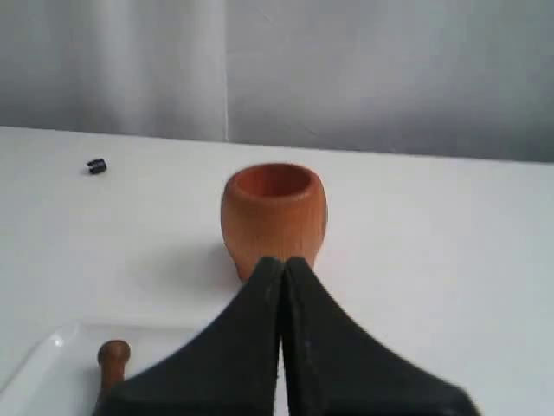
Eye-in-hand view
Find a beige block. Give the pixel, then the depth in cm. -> There isn't a beige block in this view.
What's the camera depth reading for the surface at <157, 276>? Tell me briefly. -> Its depth is about 44.7 centimetres.
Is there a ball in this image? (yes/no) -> no
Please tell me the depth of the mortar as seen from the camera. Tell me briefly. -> 36.5 centimetres or so.
